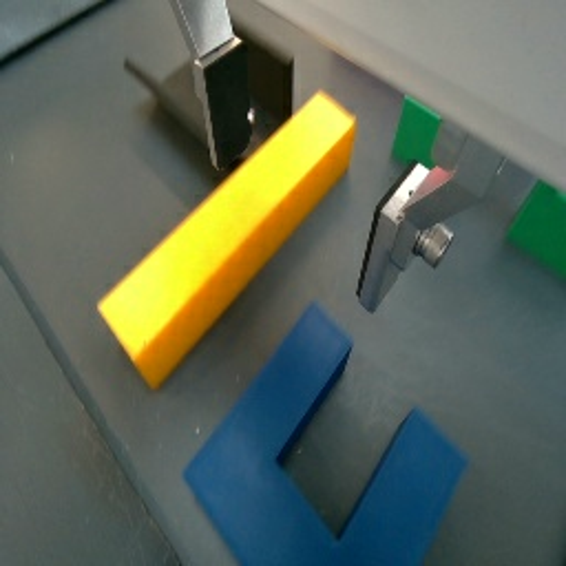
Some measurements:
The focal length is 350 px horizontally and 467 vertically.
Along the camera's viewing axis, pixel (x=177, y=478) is 0.195 m out.
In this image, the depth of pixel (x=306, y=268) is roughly 0.250 m.
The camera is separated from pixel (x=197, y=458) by 0.171 m.
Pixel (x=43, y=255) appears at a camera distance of 0.260 m.
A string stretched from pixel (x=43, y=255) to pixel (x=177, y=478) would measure 0.170 m.
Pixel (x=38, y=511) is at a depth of 0.158 m.
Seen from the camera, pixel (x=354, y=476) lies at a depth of 0.194 m.
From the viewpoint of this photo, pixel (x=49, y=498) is 0.164 m away.
